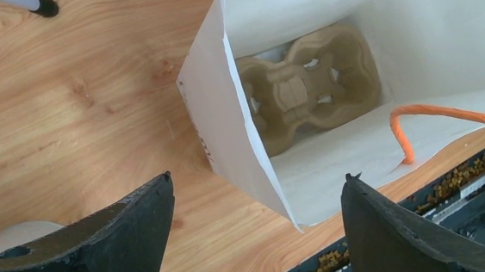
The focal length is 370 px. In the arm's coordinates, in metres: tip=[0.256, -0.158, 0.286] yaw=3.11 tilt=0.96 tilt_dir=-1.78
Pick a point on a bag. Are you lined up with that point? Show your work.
Bag: pixel (468, 0)
Spot straight below the gripper: (197, 162)
Offset right in the image ~ 0.180 m
Offset up in the image ~ 0.126 m
Image right, in the arm's axes = (cos(yaw), sin(yaw)) = (cos(3.11), sin(3.11)) = (-1.000, 0.032)
Image up, in the arm's axes = (-sin(yaw), cos(yaw)) = (-0.032, -1.000)
Move = offset right * image right + offset up * image up = 0.180 * (-1.000, 0.032) + 0.126 * (-0.032, -1.000) = (-0.184, -0.120) m
New position = tip + move = (0.256, -0.158) + (-0.184, -0.120) = (0.072, -0.278) m
Distance to move = sqrt((-0.184)**2 + (-0.120)**2) = 0.220 m
Lined up (within 0.02 m)? 0.220 >= 0.02, so no
